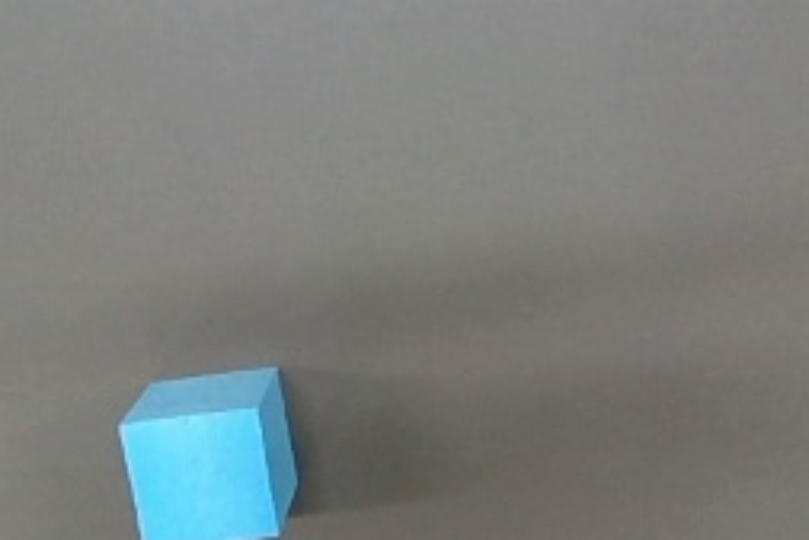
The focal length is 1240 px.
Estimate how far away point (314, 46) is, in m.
0.56
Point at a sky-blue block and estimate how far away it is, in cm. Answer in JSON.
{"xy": [199, 439], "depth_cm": 53.2}
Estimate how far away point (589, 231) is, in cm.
57.5
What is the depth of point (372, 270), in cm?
58.0
